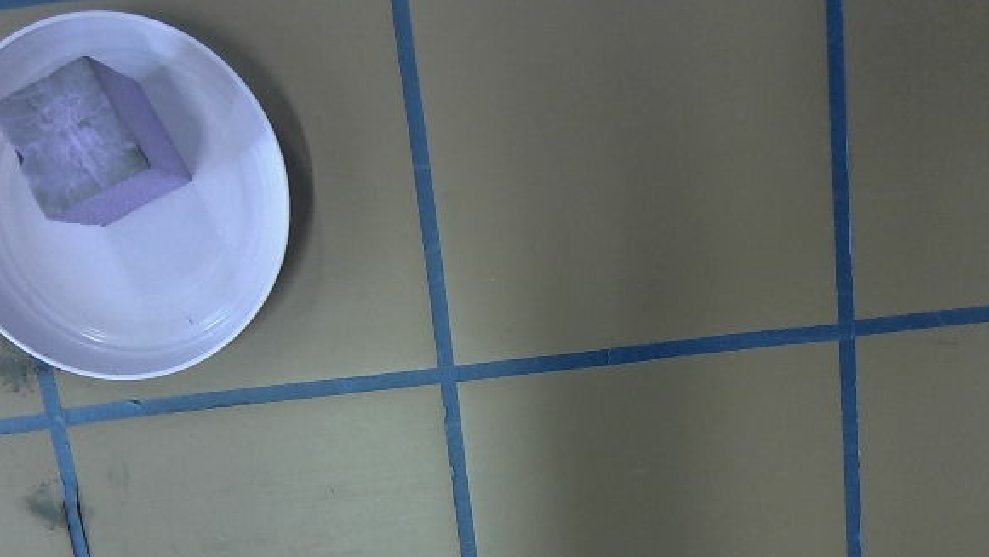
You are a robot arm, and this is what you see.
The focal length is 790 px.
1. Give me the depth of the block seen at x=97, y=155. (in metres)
about 0.395 m
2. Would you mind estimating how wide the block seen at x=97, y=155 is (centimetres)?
about 7.6 cm
